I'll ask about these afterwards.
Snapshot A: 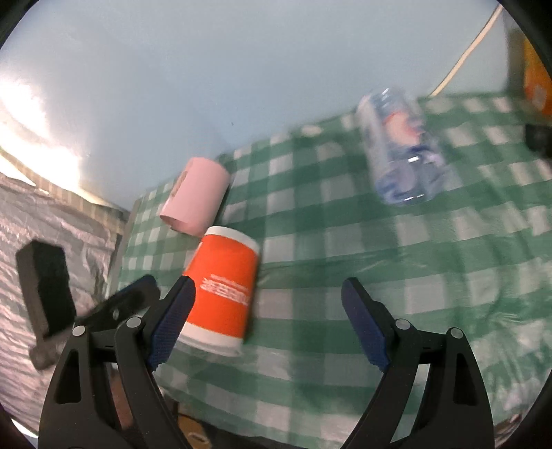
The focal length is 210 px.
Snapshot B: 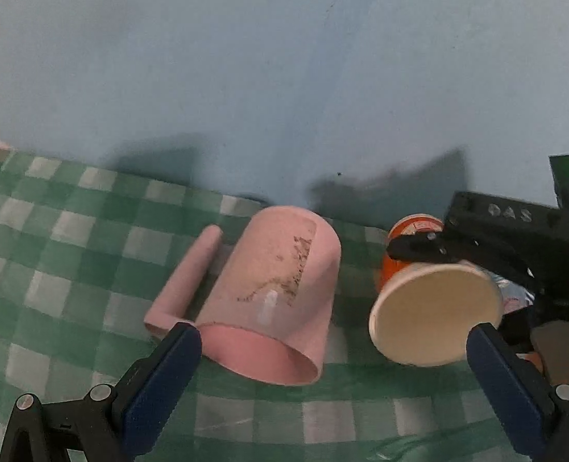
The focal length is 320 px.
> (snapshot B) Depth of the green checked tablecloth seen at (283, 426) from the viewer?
17.8cm
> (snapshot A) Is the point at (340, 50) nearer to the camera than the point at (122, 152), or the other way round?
The point at (340, 50)
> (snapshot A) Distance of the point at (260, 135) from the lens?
32.6cm
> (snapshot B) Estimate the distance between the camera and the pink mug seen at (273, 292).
15.8cm
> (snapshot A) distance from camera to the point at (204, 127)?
31.8cm
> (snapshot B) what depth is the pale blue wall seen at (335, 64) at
20.1cm
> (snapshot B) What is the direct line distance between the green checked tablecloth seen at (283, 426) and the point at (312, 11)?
27.0cm
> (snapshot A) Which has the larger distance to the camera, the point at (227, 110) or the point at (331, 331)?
The point at (227, 110)
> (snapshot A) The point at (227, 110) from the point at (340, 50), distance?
18.6cm
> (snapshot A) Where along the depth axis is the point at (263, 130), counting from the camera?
31.6cm
